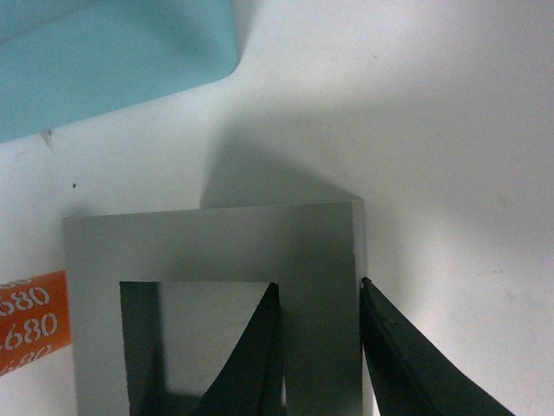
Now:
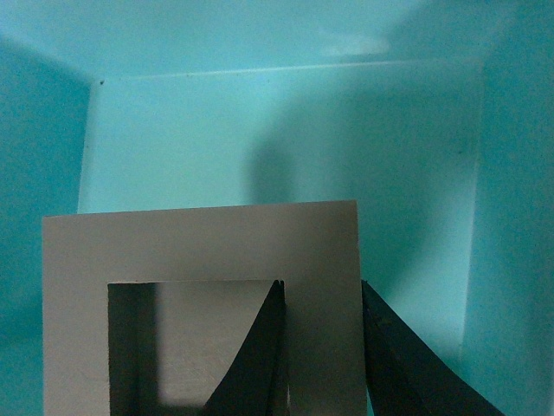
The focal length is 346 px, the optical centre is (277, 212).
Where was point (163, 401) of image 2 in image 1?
moved
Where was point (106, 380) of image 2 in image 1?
moved
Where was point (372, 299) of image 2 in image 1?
on the gripper
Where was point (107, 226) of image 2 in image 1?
moved
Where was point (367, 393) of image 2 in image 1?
on the gripper
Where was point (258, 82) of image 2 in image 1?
out of view
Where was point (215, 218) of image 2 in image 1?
moved
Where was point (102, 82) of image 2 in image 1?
out of view
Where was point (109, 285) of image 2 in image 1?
moved
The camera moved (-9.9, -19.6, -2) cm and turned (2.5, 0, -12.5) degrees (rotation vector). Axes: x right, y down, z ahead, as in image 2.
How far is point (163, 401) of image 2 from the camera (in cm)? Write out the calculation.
In image 1: it moved, so can't triangulate
Estimated depth ≈ 10.7 cm
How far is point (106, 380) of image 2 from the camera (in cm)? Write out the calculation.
In image 1: it moved, so can't triangulate
Estimated depth ≈ 9.5 cm
